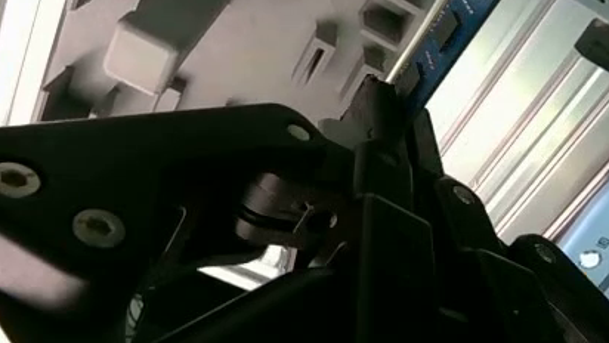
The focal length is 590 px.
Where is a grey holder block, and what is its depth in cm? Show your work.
Pixel: (158, 34)
Opposite edges: (141, 8), (193, 46)
Size in pixels = √((193 - 141)² + (46 - 8)²) = 64 px
Real size ≈ 2.9 cm
Distance from the camera = focal length × real size / size in pixels = 590 × 2.9 / 64 = 26.7 cm
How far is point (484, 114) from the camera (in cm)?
42.5
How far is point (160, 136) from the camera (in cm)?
9.4
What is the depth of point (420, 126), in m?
0.15
